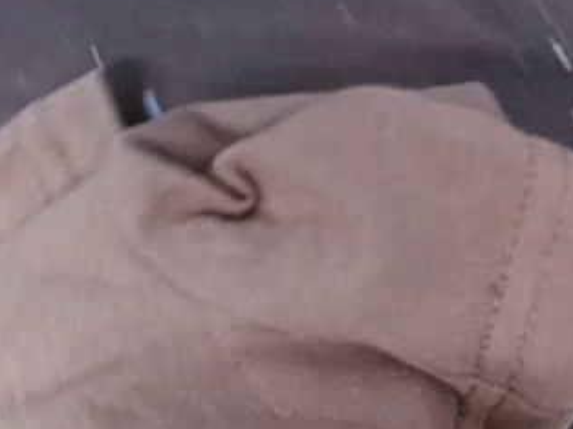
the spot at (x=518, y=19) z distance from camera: 91 millimeters
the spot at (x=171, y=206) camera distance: 90 millimeters
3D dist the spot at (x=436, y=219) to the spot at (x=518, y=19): 37 millimeters
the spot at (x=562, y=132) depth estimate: 90 millimeters
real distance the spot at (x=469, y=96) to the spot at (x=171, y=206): 48 millimeters
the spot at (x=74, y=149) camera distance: 98 millimeters
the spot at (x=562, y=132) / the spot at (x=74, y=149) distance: 79 millimeters
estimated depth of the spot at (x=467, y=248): 82 millimeters
